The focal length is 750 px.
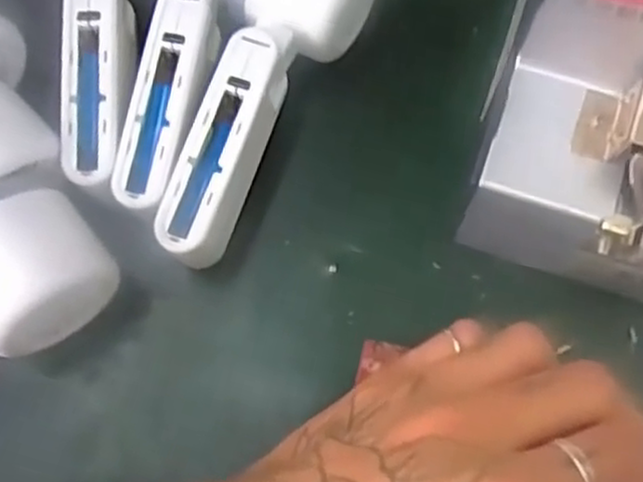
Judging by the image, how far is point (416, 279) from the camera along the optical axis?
338 mm

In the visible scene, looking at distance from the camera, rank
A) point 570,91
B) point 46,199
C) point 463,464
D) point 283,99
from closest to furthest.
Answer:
1. point 463,464
2. point 570,91
3. point 46,199
4. point 283,99

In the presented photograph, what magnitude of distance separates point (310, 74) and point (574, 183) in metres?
0.149

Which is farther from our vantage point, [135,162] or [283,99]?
[283,99]

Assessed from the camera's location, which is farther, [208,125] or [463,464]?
[208,125]

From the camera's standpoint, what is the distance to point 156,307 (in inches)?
12.94

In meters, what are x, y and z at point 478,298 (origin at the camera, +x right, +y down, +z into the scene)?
(0.071, 0.025, 0.333)

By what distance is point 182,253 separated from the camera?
30.6 centimetres

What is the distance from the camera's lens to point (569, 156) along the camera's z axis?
10.51 inches

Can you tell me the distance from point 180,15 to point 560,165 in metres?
0.176

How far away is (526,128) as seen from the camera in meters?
0.271

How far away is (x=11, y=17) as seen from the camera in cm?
36.6

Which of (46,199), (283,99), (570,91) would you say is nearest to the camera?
(570,91)

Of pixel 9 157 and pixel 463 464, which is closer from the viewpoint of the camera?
pixel 463 464

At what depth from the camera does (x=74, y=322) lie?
321 mm

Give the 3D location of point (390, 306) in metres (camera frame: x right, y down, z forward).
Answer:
(0.032, 0.029, 0.337)

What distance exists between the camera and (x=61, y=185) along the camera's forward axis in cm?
31.1

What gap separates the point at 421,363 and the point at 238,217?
0.122 metres

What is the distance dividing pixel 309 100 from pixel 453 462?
0.201m

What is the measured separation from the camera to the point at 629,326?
32.6 cm

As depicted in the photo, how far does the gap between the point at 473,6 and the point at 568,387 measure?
20.5 cm

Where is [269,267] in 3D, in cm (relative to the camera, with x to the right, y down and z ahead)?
(-2.3, 1.2, 33.9)

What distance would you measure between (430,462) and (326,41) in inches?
7.73
